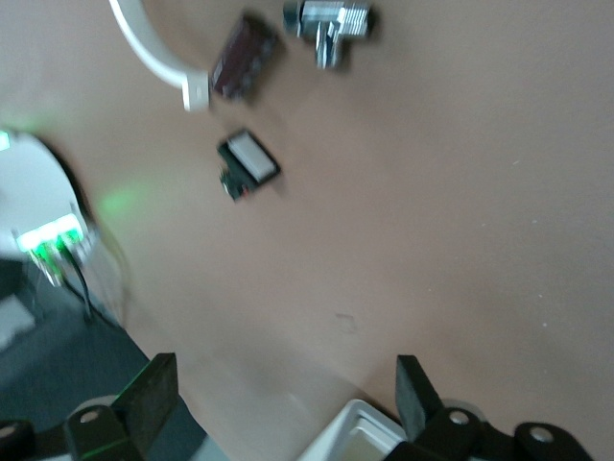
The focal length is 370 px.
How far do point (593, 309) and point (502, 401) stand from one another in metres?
0.126

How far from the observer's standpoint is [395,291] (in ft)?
1.079

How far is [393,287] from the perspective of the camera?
1.075 ft

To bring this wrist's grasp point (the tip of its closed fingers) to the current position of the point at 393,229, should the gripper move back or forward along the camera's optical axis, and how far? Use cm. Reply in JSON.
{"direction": "forward", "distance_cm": 13.5}

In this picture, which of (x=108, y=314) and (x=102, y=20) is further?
(x=108, y=314)

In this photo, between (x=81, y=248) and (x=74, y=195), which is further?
(x=81, y=248)

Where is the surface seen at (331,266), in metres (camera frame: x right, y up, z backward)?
(0.020, -0.030, -0.353)

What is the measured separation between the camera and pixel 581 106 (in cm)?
20.2

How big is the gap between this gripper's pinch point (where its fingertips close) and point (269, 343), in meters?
0.317

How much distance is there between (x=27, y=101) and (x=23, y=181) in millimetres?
106

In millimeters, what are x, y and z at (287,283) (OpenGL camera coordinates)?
(-24, -52, -398)

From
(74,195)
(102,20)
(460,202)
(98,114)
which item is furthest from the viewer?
(74,195)

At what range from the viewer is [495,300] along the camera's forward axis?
284mm

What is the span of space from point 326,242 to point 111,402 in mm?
240

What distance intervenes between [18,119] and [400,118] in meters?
0.556

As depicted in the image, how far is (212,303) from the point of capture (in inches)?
19.44

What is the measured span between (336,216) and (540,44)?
0.182 metres

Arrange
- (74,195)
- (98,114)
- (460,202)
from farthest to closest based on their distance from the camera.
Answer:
(74,195)
(98,114)
(460,202)

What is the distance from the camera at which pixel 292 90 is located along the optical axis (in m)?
0.287

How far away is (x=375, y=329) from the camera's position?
1.195 ft

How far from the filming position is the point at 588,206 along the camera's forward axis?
8.78 inches

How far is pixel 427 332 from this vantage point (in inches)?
13.11

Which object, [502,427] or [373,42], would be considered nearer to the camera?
[373,42]

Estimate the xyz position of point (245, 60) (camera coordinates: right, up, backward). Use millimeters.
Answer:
(-47, 126, -269)

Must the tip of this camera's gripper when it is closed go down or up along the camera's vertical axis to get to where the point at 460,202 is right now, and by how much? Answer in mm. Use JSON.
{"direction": "up", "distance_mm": 85}

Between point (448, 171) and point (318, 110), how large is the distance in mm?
107

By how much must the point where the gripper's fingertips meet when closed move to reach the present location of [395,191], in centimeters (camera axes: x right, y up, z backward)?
(7.6, 9.5, -11.9)
